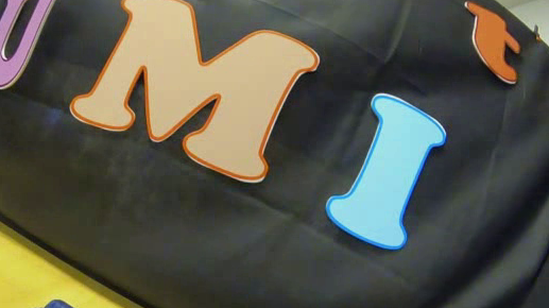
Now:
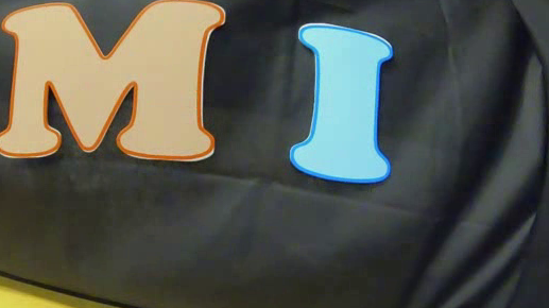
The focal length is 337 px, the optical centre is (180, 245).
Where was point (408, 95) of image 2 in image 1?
[444, 181]
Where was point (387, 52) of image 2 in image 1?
[440, 139]
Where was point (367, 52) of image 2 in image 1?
[424, 134]
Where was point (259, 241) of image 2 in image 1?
[271, 269]
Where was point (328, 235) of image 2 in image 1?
[332, 281]
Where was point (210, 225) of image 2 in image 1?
[234, 242]
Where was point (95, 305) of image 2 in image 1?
[94, 283]
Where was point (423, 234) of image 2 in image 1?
[413, 303]
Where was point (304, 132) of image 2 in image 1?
[346, 187]
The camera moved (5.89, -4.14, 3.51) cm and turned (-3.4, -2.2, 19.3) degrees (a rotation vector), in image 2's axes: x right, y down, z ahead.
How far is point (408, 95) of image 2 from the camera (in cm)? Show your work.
Same point in image 1: (444, 181)
Lens distortion: too large to triangulate
Depth by eye: about 41.5 cm
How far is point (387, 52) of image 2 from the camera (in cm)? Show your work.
Same point in image 1: (440, 139)
Lens distortion: too large to triangulate
Depth by eye: about 38.9 cm
